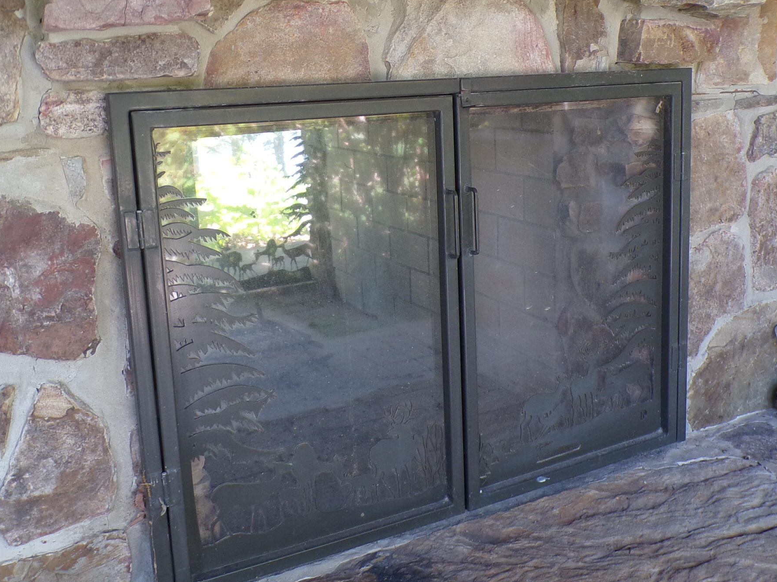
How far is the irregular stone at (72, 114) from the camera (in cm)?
120.8
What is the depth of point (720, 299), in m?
2.070
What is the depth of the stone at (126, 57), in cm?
136.4
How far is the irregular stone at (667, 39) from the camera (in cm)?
167.2
